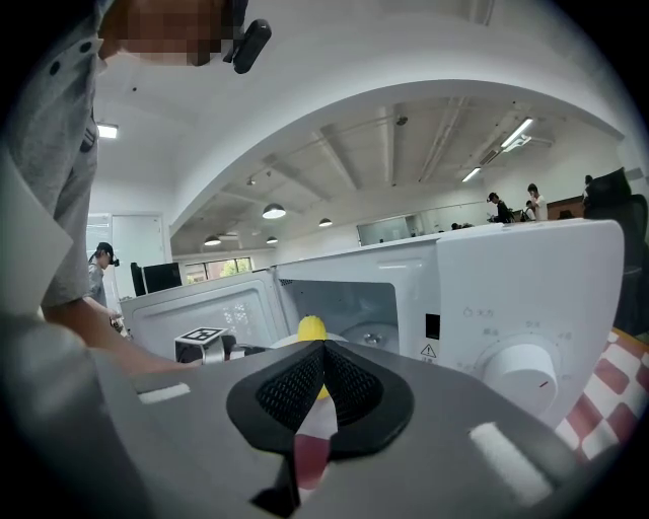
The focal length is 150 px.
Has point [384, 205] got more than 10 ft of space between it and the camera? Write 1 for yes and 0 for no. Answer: 1
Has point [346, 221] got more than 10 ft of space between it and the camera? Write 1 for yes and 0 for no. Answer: 1
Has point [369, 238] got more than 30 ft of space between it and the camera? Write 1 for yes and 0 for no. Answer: 0
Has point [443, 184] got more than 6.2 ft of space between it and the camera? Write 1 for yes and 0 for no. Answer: 1
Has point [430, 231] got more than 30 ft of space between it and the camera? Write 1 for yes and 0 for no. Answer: 0
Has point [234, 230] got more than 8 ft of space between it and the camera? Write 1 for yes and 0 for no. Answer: 1
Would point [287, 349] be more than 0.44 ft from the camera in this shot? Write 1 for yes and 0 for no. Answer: 0
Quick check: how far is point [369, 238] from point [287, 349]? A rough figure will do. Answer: roughly 19 ft
